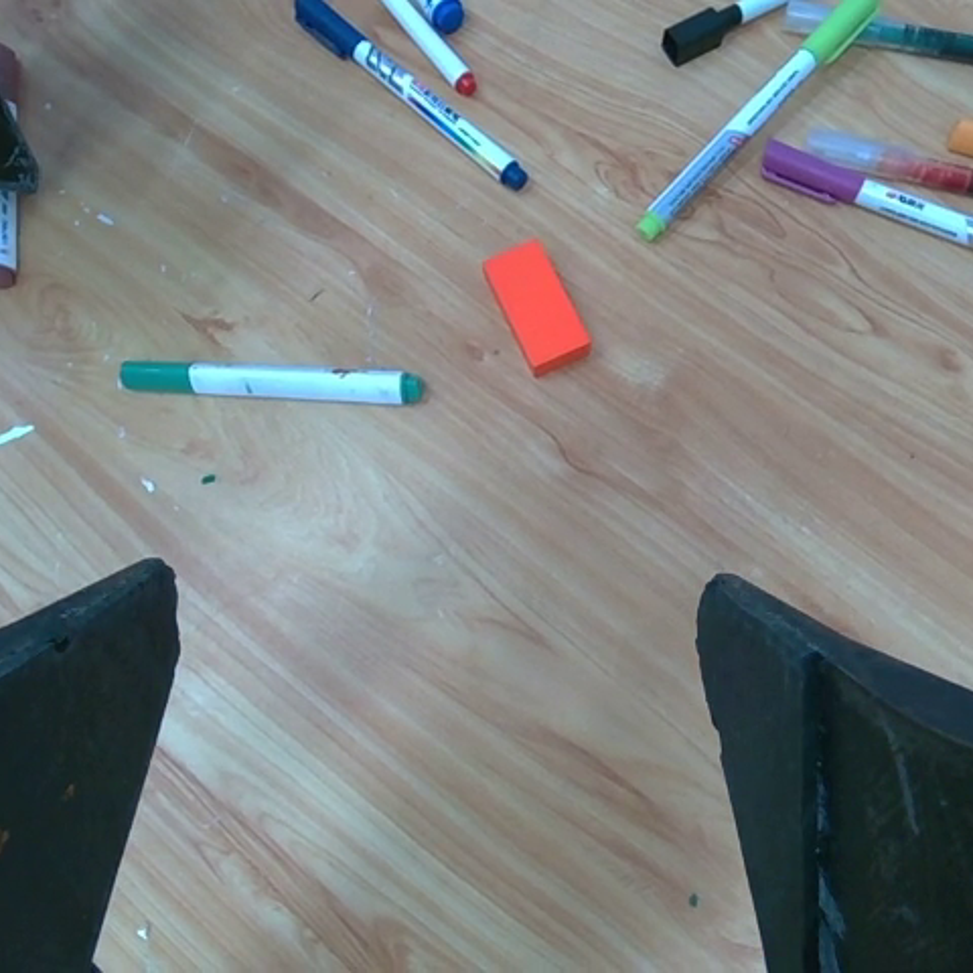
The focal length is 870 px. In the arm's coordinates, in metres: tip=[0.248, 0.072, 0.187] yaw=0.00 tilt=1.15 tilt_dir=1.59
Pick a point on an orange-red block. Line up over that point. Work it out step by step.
Orange-red block: pixel (524, 278)
Spot straight below the gripper: (481, 663)
Offset right in the picture ≈ 0.018 m
Offset up in the picture ≈ 0.147 m
Picture right, in the arm's axes = (cos(yaw), sin(yaw)) = (cos(0.00), sin(0.00)) = (1.000, 0.000)
Picture up, in the arm's axes = (-sin(yaw), cos(yaw)) = (0.000, 1.000)
Move = offset right × picture right + offset up × picture up = 0.018 × (1.000, 0.000) + 0.147 × (0.000, 1.000) = (0.018, 0.147) m
Goal = tip + move = (0.248, 0.072) + (0.018, 0.147) = (0.266, 0.219) m
Length of the move = √(0.018² + 0.147²) = 0.148 m
Lined up before the move (within 0.02 m)? 0.148 ≥ 0.02, so no
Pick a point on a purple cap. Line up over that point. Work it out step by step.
Purple cap: pixel (834, 183)
Spot straight below the gripper: (481, 663)
Offset right in the picture ≈ 0.142 m
Offset up in the picture ≈ 0.185 m
Picture right, in the arm's axes = (cos(yaw), sin(yaw)) = (cos(0.00), sin(0.00)) = (1.000, 0.000)
Picture up, in the arm's axes = (-sin(yaw), cos(yaw)) = (0.000, 1.000)
Move = offset right × picture right + offset up × picture up = 0.142 × (1.000, 0.000) + 0.185 × (0.000, 1.000) = (0.142, 0.185) m
Goal = tip + move = (0.248, 0.072) + (0.142, 0.185) = (0.390, 0.257) m
Length of the move = √(0.142² + 0.185²) = 0.233 m
Lined up before the move (within 0.02 m)? 0.233 ≥ 0.02, so no
